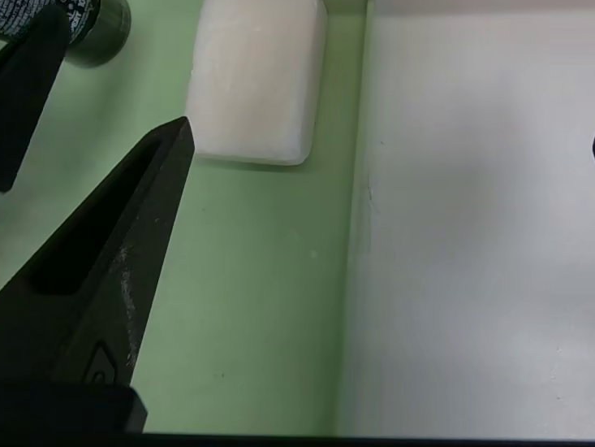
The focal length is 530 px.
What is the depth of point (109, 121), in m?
0.289
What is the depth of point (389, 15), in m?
0.270
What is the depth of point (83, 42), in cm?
27.2
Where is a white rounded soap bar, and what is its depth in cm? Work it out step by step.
Position in the image: (256, 69)
Endpoints: (192, 62), (319, 78)
Size in pixels = √((319 − 192)² + (78 − 62)²) = 128 px
Real size ≈ 6.0 cm
Depth = focal length × real size / size in pixels = 530 × 6.0 / 128 = 24.8 cm
